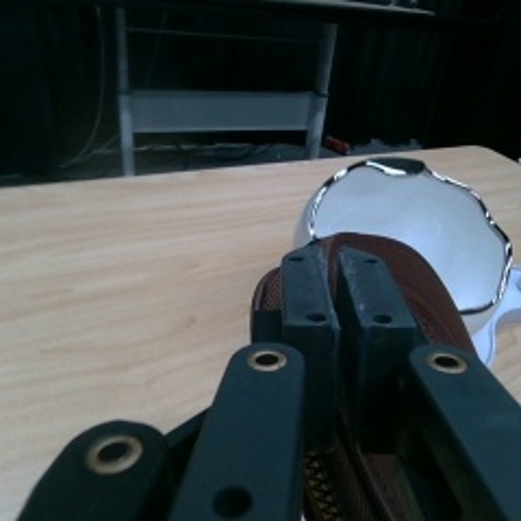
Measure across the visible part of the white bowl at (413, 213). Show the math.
True size ≈ 12.6 cm
Opposite edges: (321, 187), (512, 266)
Size in the image = √((512 - 321)² + (266 - 187)²) = 207 px
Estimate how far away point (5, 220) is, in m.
0.407
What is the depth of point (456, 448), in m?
0.056
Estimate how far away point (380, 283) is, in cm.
9.2
